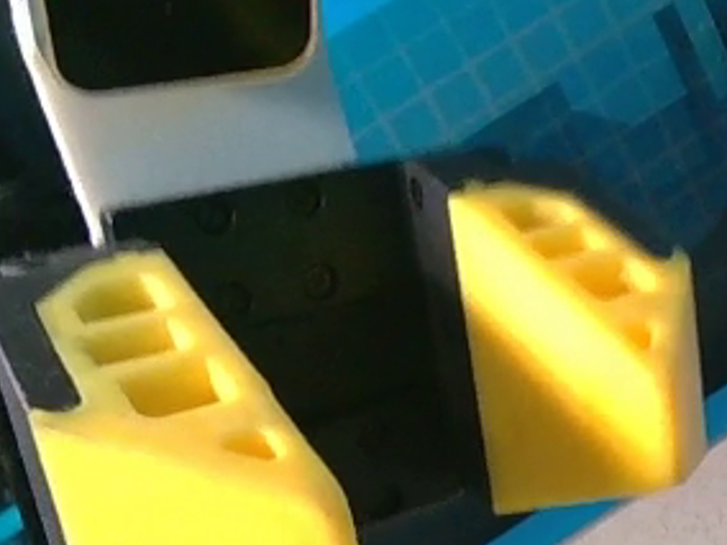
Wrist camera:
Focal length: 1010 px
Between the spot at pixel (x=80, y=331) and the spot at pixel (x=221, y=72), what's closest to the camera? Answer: spot at pixel (x=80, y=331)
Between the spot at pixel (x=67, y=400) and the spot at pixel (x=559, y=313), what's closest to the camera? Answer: spot at pixel (x=67, y=400)
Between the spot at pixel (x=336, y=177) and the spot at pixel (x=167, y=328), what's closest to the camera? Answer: spot at pixel (x=167, y=328)
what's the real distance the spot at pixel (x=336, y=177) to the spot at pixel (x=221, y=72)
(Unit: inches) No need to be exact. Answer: 1
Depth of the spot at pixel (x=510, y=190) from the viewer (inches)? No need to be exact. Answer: 7
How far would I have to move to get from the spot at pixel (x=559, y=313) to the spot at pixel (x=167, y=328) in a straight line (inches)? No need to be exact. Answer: 2
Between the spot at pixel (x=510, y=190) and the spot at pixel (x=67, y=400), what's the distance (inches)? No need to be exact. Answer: 3
